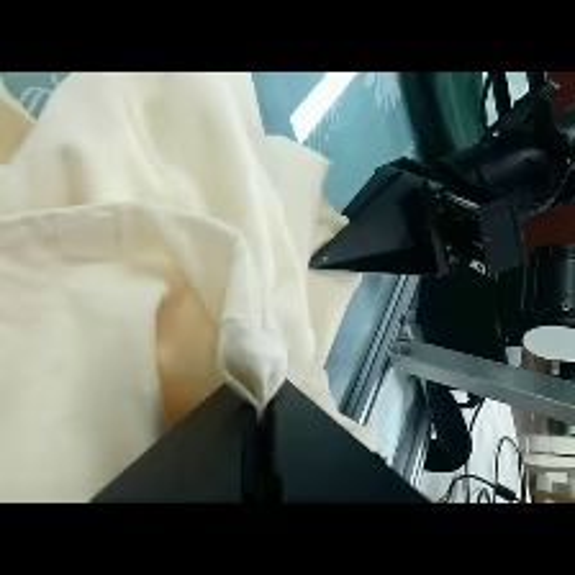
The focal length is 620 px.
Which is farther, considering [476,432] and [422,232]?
[476,432]

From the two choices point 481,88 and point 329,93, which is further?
point 481,88

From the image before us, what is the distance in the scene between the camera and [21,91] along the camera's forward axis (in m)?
0.232

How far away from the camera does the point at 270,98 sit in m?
0.390

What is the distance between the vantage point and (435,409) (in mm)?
620

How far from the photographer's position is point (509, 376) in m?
0.478

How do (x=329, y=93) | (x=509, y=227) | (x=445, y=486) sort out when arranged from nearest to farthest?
(x=509, y=227)
(x=329, y=93)
(x=445, y=486)

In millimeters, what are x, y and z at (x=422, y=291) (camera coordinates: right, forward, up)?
(149, 596, 6)

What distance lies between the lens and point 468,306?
57.1cm

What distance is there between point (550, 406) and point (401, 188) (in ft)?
0.698

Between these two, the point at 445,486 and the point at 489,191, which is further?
the point at 445,486

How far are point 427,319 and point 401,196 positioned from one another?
254 mm

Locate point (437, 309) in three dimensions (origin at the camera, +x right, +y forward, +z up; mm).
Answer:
(161, 586, -11)

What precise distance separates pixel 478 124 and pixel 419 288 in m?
0.253

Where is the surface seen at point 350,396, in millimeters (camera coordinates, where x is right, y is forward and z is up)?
(64, 476, -77)

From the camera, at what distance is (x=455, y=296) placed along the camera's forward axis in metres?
0.579

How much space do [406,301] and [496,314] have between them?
8.0cm

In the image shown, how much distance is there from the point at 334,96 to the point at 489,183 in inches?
6.72

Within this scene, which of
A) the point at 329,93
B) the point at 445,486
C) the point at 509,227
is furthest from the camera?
the point at 445,486

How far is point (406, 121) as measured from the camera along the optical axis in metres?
0.618

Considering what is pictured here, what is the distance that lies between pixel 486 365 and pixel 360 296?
11.6 cm

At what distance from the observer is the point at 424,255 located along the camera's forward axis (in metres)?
0.368

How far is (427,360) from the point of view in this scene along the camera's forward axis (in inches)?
20.64
